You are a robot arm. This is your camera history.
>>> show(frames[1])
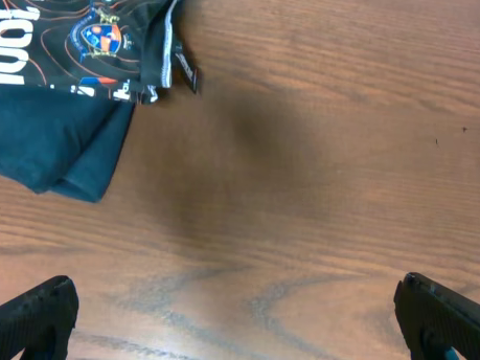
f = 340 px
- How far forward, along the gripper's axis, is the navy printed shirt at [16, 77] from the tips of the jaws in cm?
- 17.7 centimetres
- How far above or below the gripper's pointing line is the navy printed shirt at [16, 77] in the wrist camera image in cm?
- Up 2.6 centimetres
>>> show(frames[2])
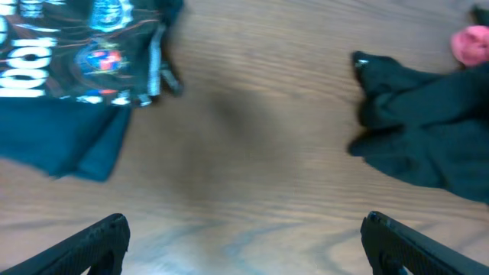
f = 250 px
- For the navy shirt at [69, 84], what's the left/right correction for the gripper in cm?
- Left 17.2 centimetres
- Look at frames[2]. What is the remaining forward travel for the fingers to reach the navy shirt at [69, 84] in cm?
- 16.6 centimetres
